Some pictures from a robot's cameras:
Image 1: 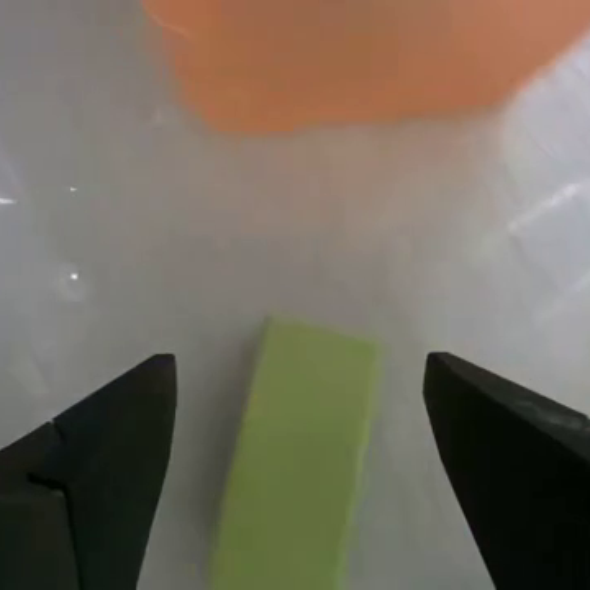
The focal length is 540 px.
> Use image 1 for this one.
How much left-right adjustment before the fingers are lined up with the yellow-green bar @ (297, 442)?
0.4 cm left
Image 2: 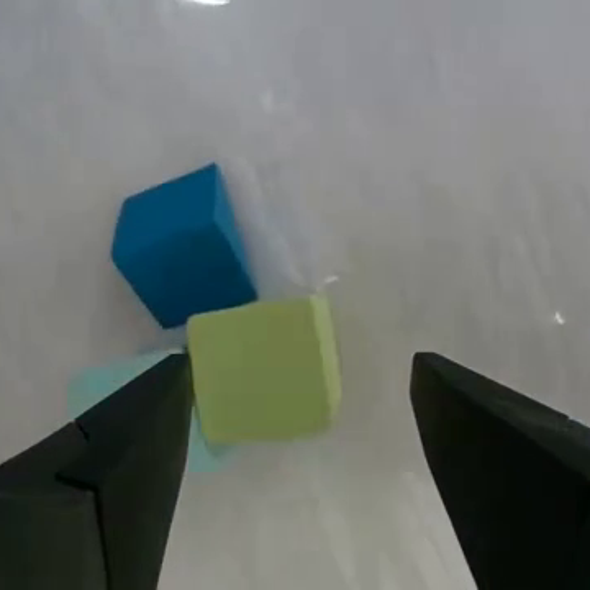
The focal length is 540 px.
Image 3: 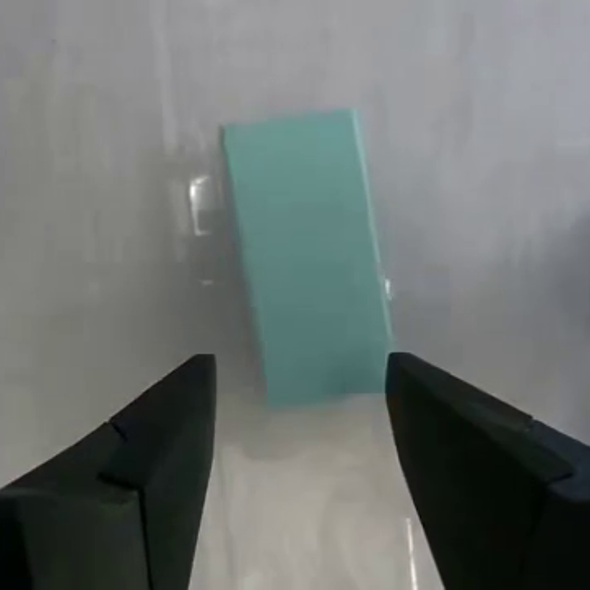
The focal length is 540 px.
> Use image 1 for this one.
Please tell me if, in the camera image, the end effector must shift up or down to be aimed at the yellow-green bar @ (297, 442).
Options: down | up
down
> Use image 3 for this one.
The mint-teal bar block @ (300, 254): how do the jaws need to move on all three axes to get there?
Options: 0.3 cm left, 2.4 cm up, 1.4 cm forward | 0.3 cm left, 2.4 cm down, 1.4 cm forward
0.3 cm left, 2.4 cm up, 1.4 cm forward
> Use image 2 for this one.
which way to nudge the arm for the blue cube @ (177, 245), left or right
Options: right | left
left
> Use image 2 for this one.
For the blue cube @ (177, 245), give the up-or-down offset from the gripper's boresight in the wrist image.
2.0 cm up
